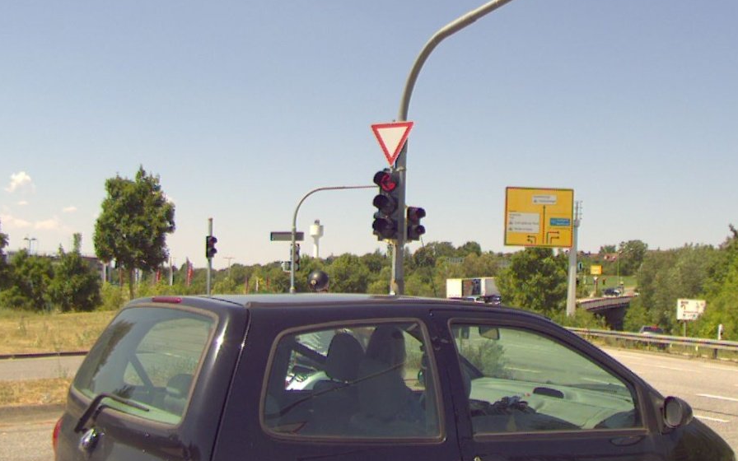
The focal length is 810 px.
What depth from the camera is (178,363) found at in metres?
2.70

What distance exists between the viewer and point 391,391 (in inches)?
153

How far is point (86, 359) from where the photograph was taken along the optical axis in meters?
3.22

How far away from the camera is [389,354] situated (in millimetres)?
3773

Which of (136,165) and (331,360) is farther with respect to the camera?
(136,165)

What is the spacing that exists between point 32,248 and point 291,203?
38.4 metres

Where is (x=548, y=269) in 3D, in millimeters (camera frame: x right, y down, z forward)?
(13194, 2827, 60129)

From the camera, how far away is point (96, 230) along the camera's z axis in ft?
144

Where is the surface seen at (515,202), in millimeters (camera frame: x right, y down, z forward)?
(8885, -1599, 50174)

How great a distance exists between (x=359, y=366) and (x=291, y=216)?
99.5 feet

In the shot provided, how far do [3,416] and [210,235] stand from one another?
1476cm

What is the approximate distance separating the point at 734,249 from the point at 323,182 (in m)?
47.0

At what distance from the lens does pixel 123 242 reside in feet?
142

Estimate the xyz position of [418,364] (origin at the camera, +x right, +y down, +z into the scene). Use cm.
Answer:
(18, 49, 305)

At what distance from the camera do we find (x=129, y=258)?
43844 millimetres

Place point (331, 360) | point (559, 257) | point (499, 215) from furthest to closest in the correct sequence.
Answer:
point (559, 257) → point (499, 215) → point (331, 360)

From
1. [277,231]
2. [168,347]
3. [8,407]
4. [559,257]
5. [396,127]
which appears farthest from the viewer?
[559,257]

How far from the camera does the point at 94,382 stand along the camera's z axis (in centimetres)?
314

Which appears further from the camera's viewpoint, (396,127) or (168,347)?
(396,127)

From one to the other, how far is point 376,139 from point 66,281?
42.0 m

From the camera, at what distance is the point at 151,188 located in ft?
150

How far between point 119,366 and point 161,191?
148ft
